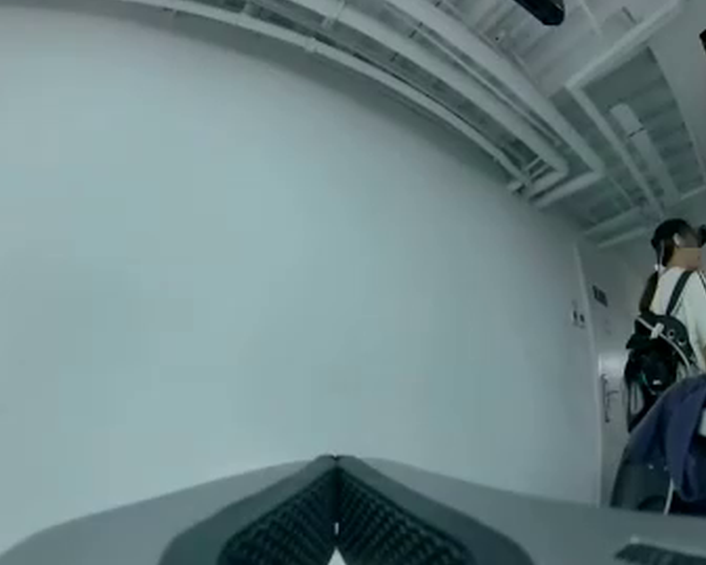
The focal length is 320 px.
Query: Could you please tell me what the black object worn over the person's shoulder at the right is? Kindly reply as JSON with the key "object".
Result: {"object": "backpack"}
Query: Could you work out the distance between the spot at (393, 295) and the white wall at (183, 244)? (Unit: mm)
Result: 674 millimetres
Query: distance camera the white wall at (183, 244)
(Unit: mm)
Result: 766 millimetres
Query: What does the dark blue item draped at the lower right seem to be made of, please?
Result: Some kind of fabric
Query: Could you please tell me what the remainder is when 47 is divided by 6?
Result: The remainder is 5, since 6 times 7 is 42 and 47 minus 42 is 5.
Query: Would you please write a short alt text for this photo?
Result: A wide-angle view of a large pale wall beneath exposed ceiling pipes, with a person standing at the far right.
